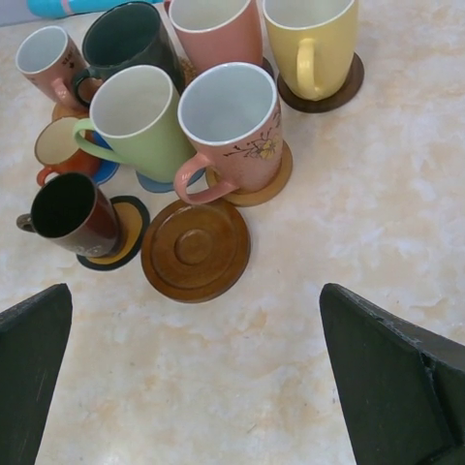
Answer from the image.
In normalised coordinates running from -1 at the right edge to +1 at the left edge, is the yellow cup's horizontal coordinate negative or positive? Answer: negative
If this image were projected onto a see-through screen, is the yellow cup on the left or right for viewers behind the screen? Answer: left
